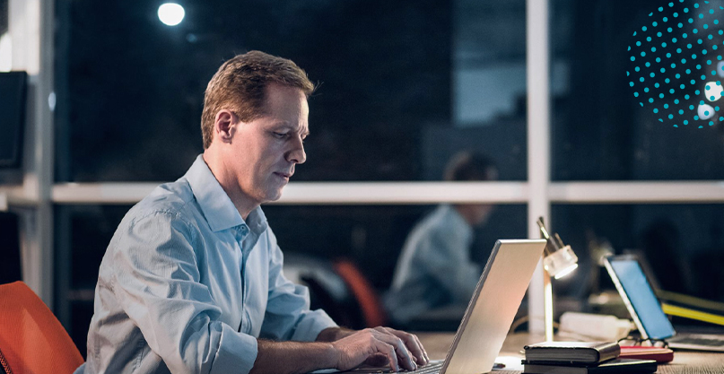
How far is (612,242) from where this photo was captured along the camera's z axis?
10.3 ft

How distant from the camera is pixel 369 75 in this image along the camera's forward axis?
332cm

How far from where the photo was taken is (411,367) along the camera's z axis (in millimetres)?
1699

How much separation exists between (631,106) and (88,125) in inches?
93.6

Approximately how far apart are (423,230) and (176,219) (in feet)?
5.38

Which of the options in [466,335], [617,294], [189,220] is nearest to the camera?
[466,335]

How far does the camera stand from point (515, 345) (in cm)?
234

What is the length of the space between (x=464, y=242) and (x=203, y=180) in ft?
5.05

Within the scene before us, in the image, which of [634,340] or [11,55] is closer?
[634,340]

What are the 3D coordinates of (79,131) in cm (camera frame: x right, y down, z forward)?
(-128, -25, 347)

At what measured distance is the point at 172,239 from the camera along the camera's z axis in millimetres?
1730

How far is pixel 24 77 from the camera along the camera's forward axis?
317 cm

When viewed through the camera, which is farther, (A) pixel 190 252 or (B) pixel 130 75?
(B) pixel 130 75

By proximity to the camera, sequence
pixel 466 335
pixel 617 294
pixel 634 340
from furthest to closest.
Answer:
pixel 617 294, pixel 634 340, pixel 466 335

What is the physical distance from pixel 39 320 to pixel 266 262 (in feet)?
2.08

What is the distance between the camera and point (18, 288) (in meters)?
2.00

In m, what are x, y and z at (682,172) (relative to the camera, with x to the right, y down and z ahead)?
(1.30, -0.06, 3.07)

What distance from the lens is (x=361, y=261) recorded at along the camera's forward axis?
3357 mm

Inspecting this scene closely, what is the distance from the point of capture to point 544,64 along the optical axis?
3.01m

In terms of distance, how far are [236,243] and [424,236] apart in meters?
1.37

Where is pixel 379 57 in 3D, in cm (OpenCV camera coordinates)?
(8, -56, 331)

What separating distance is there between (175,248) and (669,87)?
224 centimetres

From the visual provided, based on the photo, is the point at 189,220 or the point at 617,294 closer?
the point at 189,220
